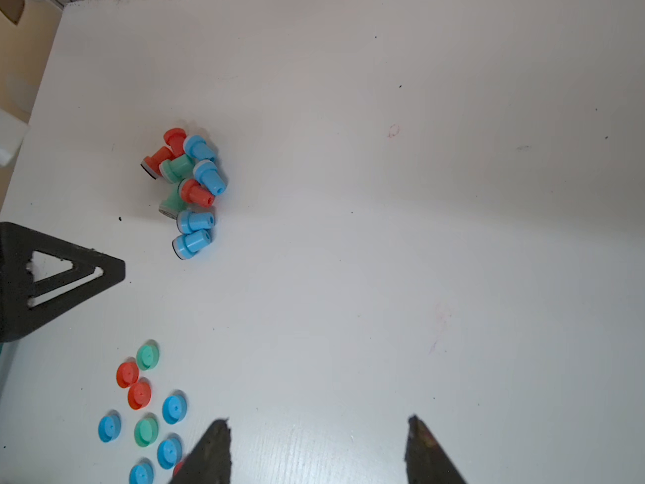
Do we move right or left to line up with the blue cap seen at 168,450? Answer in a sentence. From the hand's current position, the blue cap seen at 168,450 is to the left.
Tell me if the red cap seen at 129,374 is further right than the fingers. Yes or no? No
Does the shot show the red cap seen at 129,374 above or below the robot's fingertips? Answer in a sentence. The red cap seen at 129,374 appears above the robot's fingertips in the shot.
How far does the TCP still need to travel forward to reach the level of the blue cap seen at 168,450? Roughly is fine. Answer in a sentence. Counting only the direction the gripper points, the blue cap seen at 168,450 is ahead of the jaw tips by 16 centimeters.
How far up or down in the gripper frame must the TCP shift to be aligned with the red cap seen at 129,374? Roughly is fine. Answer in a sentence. For the arm to point straight at the red cap seen at 129,374, its up/down shift in the gripper frame is 20 centimeters down.
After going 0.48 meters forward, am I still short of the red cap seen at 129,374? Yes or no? No
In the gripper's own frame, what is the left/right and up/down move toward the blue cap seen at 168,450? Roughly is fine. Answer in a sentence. To line the gripper up with the blue cap seen at 168,450 in its own frame, it should move 16 centimeters left and 24 centimeters down.
